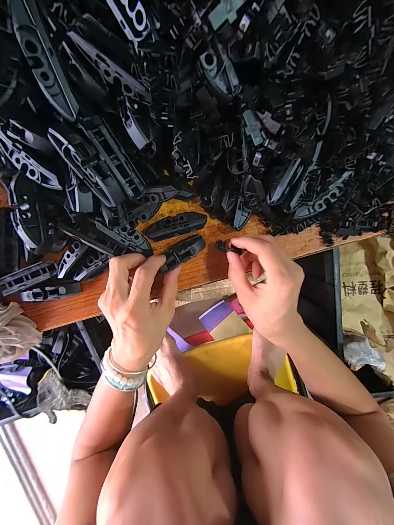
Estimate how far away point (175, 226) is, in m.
0.232
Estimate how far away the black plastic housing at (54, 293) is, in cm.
25.0
